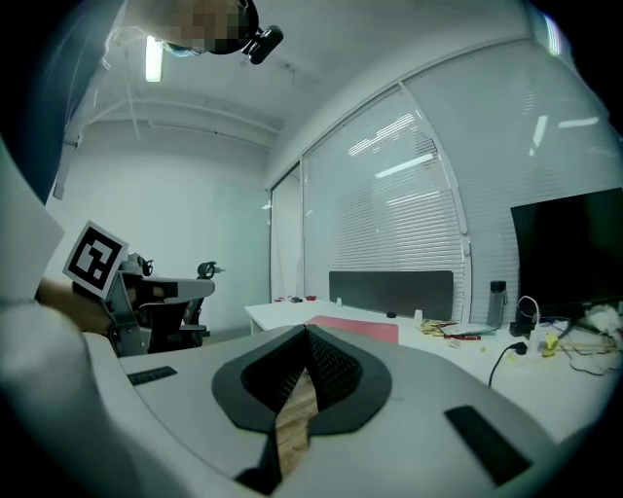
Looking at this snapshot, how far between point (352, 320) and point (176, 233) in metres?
2.14

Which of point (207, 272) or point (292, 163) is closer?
point (207, 272)

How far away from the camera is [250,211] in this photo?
213.0 cm

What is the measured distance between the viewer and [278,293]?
2129 millimetres

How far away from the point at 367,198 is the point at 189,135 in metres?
2.71

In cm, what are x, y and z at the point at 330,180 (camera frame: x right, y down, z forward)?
(20.5, -65.1, 123.1)

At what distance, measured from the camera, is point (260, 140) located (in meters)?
2.23

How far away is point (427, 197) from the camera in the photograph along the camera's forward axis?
626 millimetres

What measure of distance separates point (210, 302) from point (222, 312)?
0.22 m

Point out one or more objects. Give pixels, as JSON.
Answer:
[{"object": "mat", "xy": [355, 329]}]

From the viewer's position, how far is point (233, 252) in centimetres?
194.2

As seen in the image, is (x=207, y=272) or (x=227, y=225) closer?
(x=207, y=272)

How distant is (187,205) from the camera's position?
1.59 meters

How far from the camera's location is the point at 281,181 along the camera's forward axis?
2.18 m

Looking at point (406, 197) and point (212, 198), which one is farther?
point (212, 198)

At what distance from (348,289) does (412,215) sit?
61.7cm

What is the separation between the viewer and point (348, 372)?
0.206 feet

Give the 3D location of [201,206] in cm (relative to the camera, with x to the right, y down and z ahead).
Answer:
(-143.4, -63.2, 170.6)
